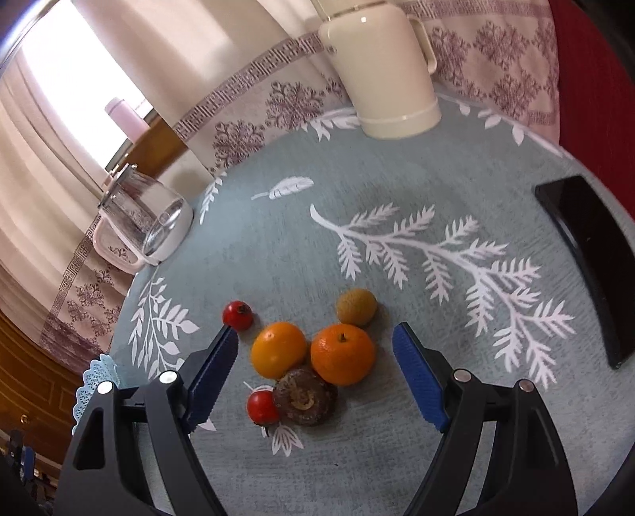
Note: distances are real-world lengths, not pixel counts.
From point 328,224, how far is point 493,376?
0.198 meters

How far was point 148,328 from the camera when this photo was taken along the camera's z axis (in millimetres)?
313

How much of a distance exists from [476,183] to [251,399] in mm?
264

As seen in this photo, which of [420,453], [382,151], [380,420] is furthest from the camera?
[382,151]

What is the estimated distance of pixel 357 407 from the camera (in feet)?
0.452

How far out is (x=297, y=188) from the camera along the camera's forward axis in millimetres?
310

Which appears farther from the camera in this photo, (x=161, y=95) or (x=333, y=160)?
(x=161, y=95)

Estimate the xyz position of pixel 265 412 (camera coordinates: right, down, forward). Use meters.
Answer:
(-0.035, 0.104, 0.144)

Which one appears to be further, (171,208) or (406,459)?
(171,208)

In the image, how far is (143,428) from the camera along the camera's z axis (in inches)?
8.01

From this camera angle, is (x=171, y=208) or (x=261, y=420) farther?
(x=171, y=208)

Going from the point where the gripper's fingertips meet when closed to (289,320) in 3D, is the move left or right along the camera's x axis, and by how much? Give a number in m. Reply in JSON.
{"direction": "left", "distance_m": 0.024}

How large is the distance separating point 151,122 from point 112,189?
0.307 meters

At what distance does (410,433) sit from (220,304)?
22.9 cm

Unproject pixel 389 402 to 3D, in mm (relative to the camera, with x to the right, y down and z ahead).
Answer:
(46, 88, 131)

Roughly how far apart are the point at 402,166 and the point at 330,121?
0.223 m

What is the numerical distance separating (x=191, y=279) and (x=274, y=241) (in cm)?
14.9

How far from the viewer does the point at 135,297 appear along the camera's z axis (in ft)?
1.309

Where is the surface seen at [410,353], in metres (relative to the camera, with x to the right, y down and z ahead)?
(0.040, 0.038, 0.092)

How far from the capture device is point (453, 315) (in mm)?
141

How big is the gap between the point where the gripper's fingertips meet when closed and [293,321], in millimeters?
77

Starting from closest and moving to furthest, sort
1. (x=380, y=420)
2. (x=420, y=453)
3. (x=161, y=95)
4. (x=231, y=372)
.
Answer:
1. (x=420, y=453)
2. (x=380, y=420)
3. (x=231, y=372)
4. (x=161, y=95)

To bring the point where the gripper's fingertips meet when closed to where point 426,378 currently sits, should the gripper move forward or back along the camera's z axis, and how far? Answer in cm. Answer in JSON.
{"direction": "back", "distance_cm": 5.3}

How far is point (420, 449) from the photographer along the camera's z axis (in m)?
0.103

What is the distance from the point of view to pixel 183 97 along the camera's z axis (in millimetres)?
379

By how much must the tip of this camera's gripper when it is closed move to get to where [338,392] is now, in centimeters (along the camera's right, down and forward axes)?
(1.5, 5.3, 2.0)

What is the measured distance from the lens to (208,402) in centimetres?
7.2
